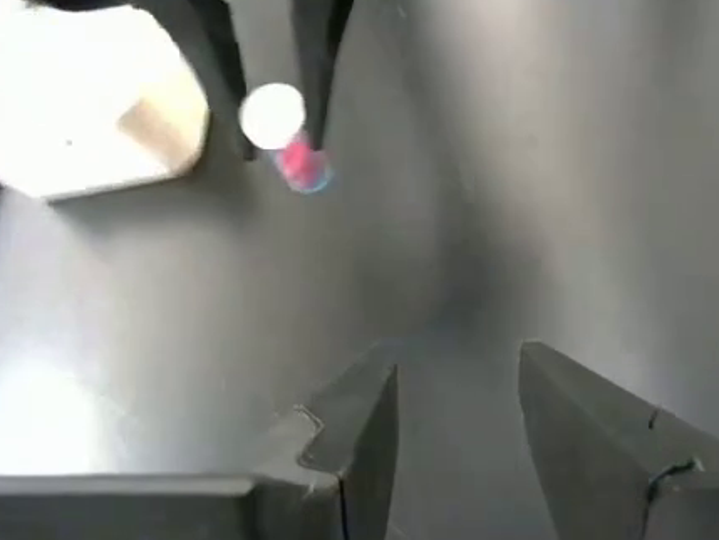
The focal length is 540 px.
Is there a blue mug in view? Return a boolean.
false
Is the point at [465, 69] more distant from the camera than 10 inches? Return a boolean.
true
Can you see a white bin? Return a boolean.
true
